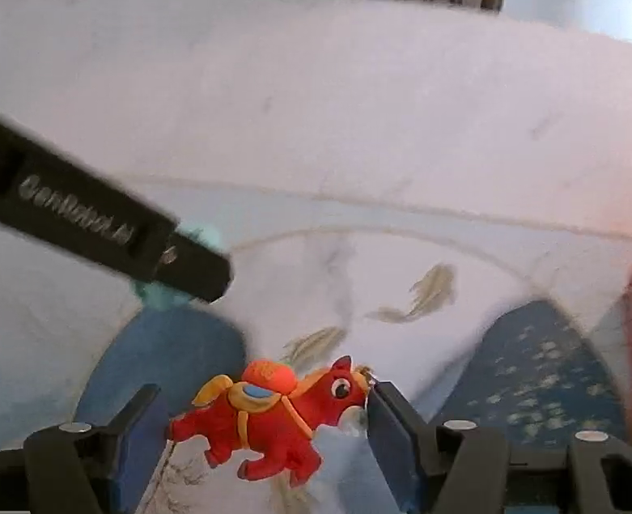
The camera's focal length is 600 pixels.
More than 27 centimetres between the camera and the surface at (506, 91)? yep
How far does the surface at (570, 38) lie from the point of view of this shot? 50.1 centimetres
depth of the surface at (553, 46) 48.7 centimetres
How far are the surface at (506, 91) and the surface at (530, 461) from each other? 39.4 centimetres
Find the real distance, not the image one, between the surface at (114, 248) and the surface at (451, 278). 20.6 centimetres
